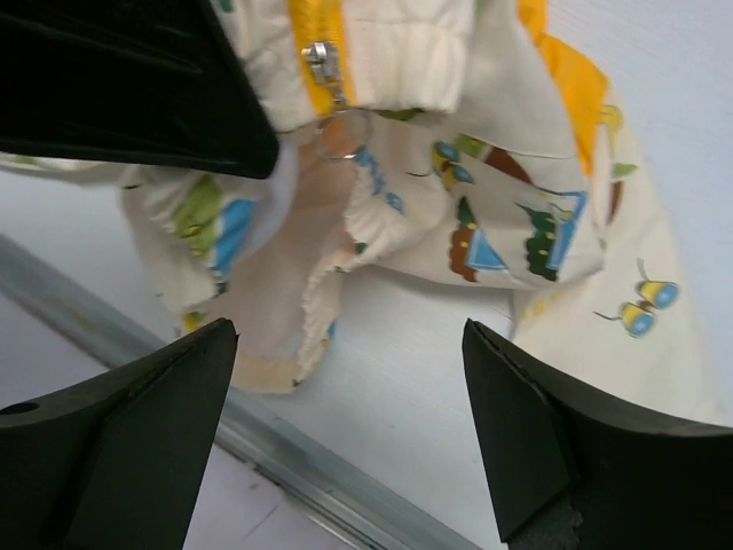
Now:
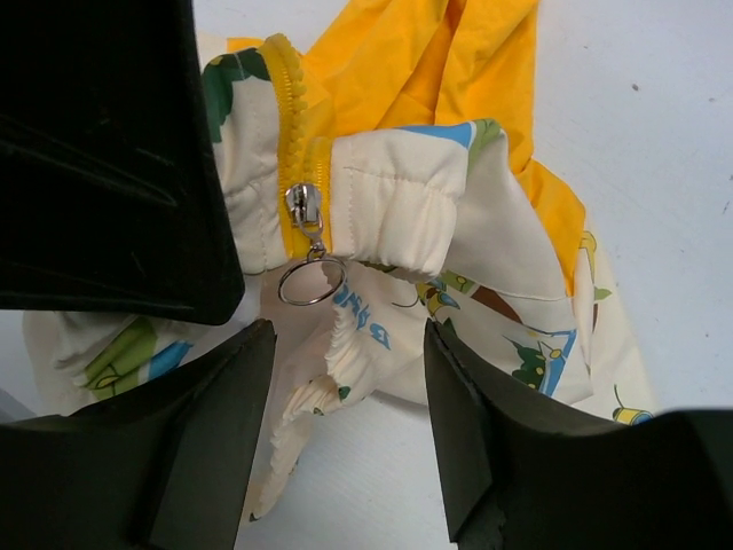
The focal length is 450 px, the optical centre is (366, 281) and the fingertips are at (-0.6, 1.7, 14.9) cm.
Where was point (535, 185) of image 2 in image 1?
[552, 61]
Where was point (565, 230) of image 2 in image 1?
[583, 107]
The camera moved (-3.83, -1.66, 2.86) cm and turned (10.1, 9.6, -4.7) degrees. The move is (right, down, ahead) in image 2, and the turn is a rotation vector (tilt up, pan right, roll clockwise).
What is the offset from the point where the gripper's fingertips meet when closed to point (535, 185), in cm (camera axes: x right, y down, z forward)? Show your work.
Match in image 1: (552, 61)
Lens distortion: small
With the camera's turn undone = (552, 61) rotated by (-10.1, -9.6, 4.7) degrees = (472, 172)
Disparity in x = 472 - 535 = -63 px
Pixels from centre = 472 - 366 = 106 px
Depth = (focal length * move right - pixels from centre * move ahead) / disparity = (450 * (-3.83) - 106 * 2.86) / (-63) = (-1723.5 - 303.16) / (-63) = -2026.66 / (-63) = 32.2 cm
Right of the camera = (x - centre x) * depth / focal length = (535 - 366) * 32.2 / 450 = 12.1 cm
Down from the camera = (y - centre y) * depth / focal length = (185 - 281) * 32.2 / 450 = -6.9 cm
From the fingertips = (right, down, depth) - fingertips = (12.1, -6.9, 32.2) - (-0.6, 1.7, 14.9) = (12.7, -8.6, 17.3) cm
Between the fingers? no
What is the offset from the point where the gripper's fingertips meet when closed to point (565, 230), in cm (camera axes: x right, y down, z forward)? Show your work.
Match in image 1: (583, 107)
Lens distortion: small
With the camera's turn undone = (583, 107) rotated by (-10.1, -9.6, 4.7) degrees = (498, 214)
Disparity in x = 498 - 565 = -67 px
Pixels from centre = 498 - 366 = 132 px
Depth = (focal length * move right - pixels from centre * move ahead) / disparity = (450 * (-3.83) - 132 * 2.86) / (-67) = (-1723.5 - 377.52) / (-67) = -2101.02 / (-67) = 31.4 cm
Right of the camera = (x - centre x) * depth / focal length = (565 - 366) * 31.4 / 450 = 13.9 cm
Down from the camera = (y - centre y) * depth / focal length = (230 - 281) * 31.4 / 450 = -3.6 cm
From the fingertips = (right, down, depth) - fingertips = (13.9, -3.6, 31.4) - (-0.6, 1.7, 14.9) = (14.5, -5.3, 16.5) cm
Between the fingers? no
